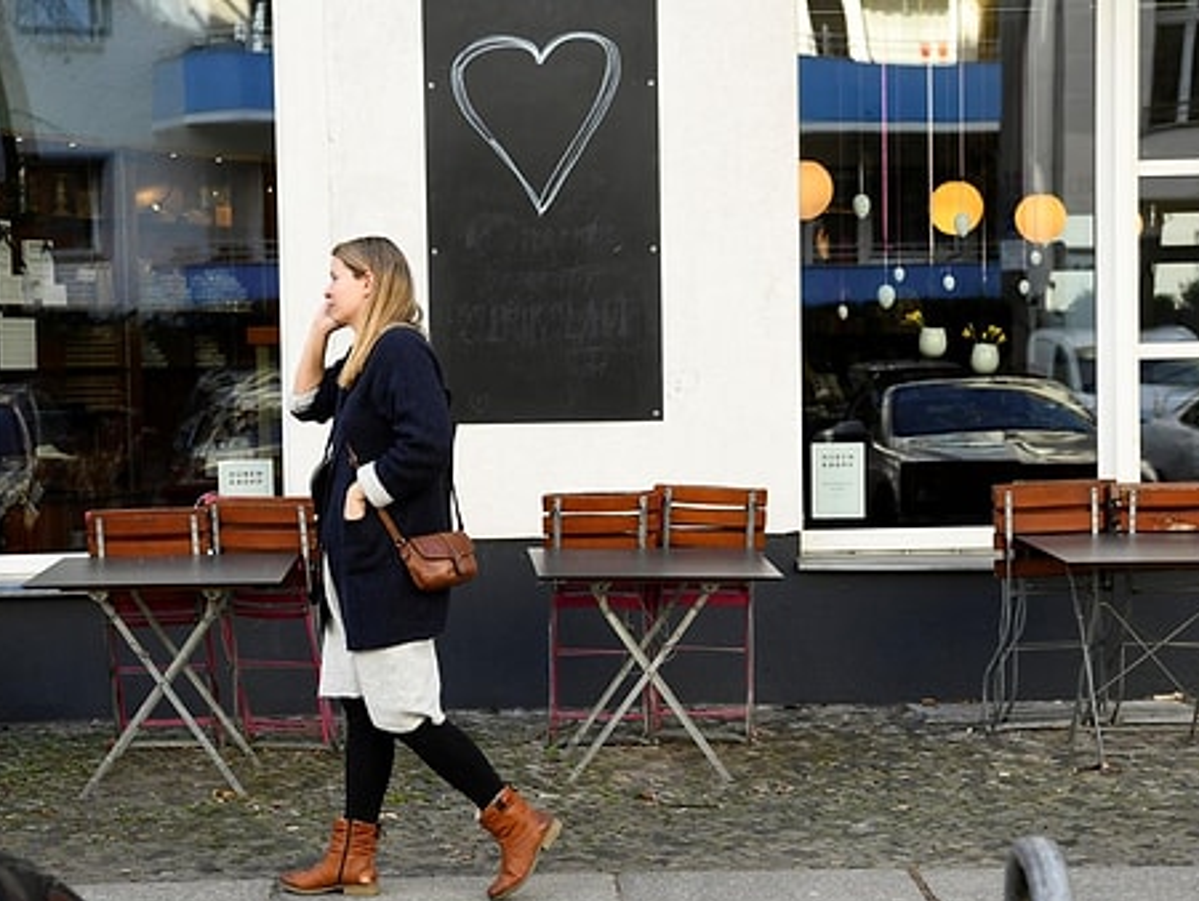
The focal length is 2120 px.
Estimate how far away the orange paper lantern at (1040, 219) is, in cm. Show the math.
Opposite edges: (1013, 218), (1067, 218)
Actual span ≈ 22.6 cm
Apparent span = 1067 - 1013 = 54 px
Distance = focal length * actual span / apparent span = 2120 * 22.6 / 54 = 887.3 cm
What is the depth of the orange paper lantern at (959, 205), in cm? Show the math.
Opposite edges: (956, 180), (956, 237)
Actual span ≈ 24.0 cm
Apparent span = 237 - 180 = 57 px
Distance = focal length * actual span / apparent span = 2120 * 24.0 / 57 = 892.6 cm
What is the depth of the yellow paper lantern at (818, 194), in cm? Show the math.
Opposite edges: (810, 159), (811, 221)
Actual span ≈ 25.5 cm
Apparent span = sqrt((811 - 810)^2 + (221 - 159)^2) = 62 px
Distance = focal length * actual span / apparent span = 2120 * 25.5 / 62 = 871.9 cm
